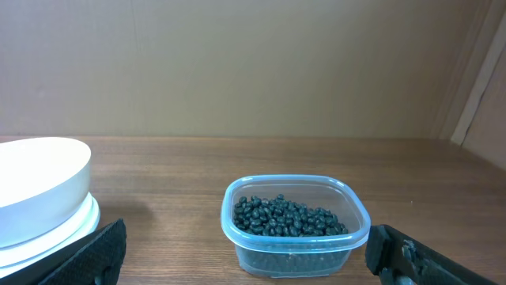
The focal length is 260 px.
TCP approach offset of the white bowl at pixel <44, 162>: 24.4 centimeters
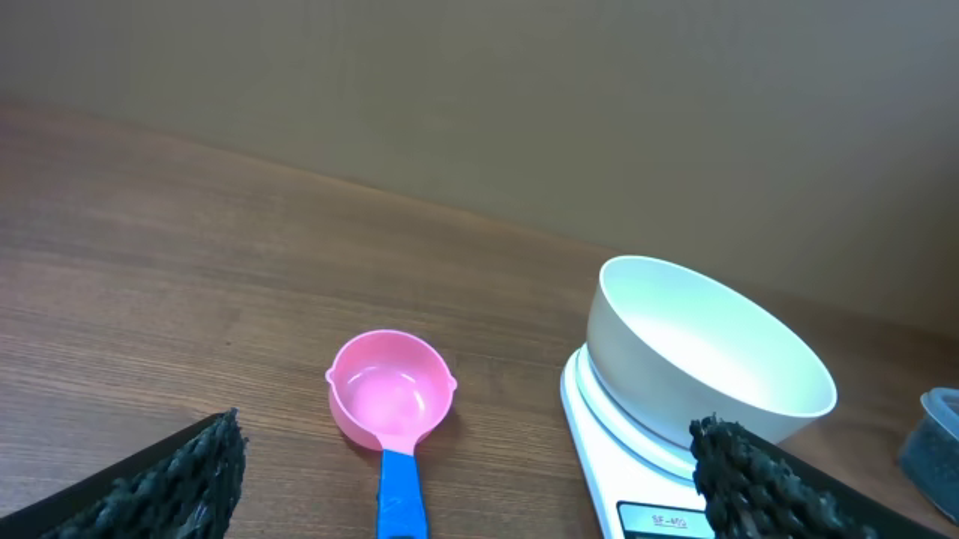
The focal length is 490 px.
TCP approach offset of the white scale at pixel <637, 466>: 15.1 centimeters
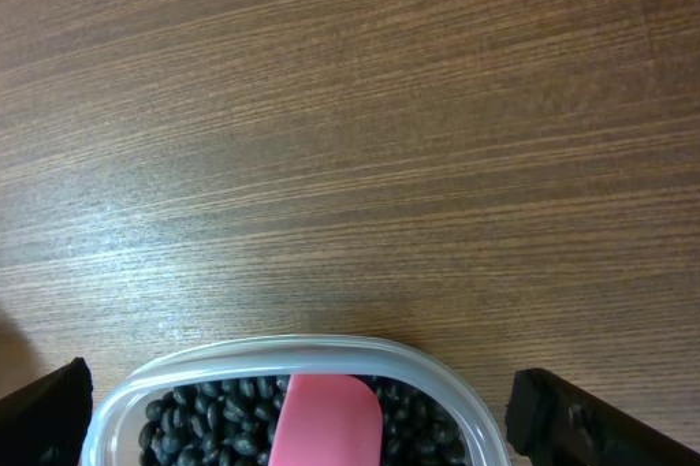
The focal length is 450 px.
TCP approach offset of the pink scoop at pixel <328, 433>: 3.3 centimeters
